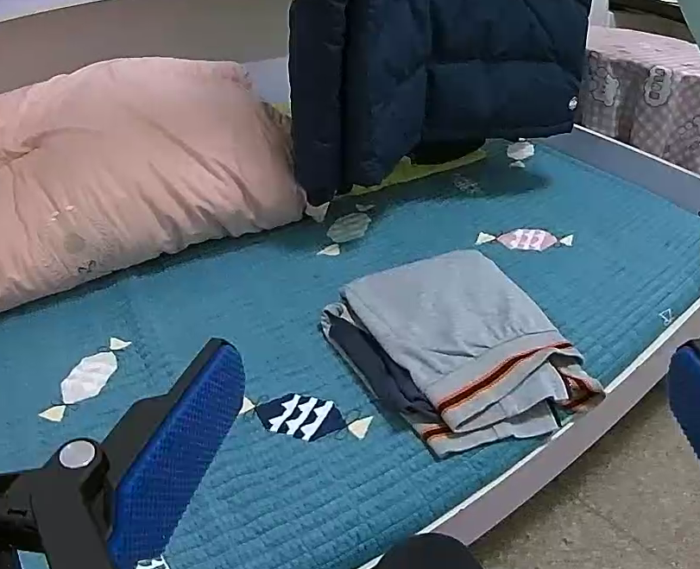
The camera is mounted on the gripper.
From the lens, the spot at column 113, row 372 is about 25.2 inches away.
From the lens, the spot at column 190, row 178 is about 30.2 inches away.
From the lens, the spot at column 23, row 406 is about 22.9 inches away.
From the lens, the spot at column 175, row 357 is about 26.3 inches away.
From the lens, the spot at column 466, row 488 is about 20.1 inches away.
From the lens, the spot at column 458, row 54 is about 28.6 inches away.
